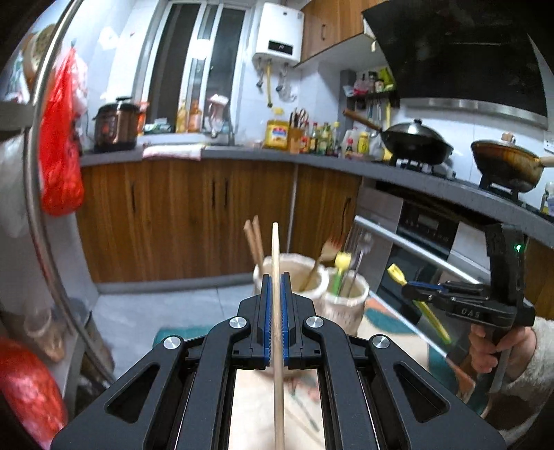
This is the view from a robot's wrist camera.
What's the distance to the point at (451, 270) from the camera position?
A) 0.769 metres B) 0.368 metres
B) 0.368 metres
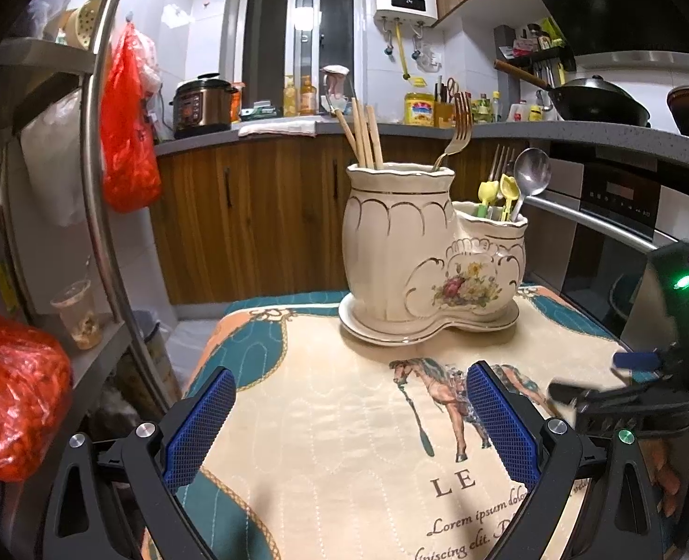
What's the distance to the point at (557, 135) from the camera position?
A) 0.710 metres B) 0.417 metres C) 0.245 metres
B) 0.417 metres
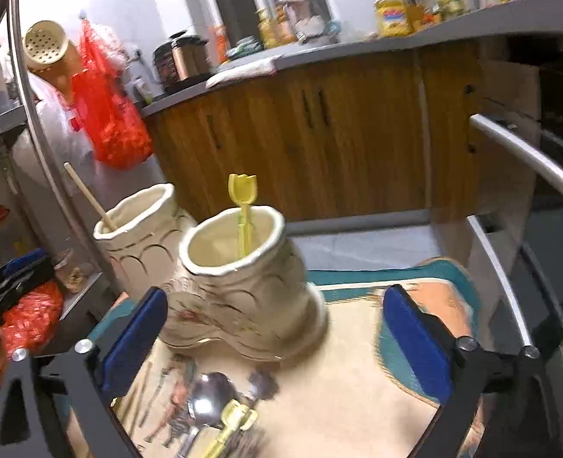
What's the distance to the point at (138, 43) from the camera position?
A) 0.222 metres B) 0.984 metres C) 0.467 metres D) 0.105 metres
B) 0.984 metres
